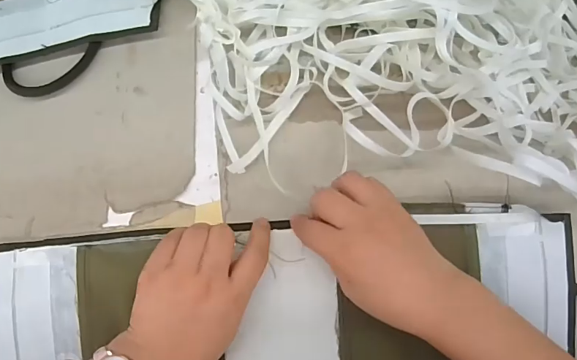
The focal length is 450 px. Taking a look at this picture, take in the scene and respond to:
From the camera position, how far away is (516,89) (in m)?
0.362

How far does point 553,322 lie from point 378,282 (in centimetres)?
18.7

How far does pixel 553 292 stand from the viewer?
336mm

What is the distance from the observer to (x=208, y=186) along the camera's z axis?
36.8 cm

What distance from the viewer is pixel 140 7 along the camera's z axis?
393 mm

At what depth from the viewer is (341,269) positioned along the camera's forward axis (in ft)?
0.964

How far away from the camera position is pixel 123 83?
392 millimetres

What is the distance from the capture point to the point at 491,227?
1.165ft

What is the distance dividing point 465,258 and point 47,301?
354mm

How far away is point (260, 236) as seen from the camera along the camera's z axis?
0.337 meters

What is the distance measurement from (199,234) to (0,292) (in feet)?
0.654

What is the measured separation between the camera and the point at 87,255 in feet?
1.129

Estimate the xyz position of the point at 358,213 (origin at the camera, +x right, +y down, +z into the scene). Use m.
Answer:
(0.046, 0.021, 0.298)

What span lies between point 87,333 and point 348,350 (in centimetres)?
21.5

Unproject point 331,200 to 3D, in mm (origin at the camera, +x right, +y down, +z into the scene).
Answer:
(29, 14, 312)

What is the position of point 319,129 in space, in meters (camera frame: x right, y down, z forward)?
(0.026, -0.043, 0.379)
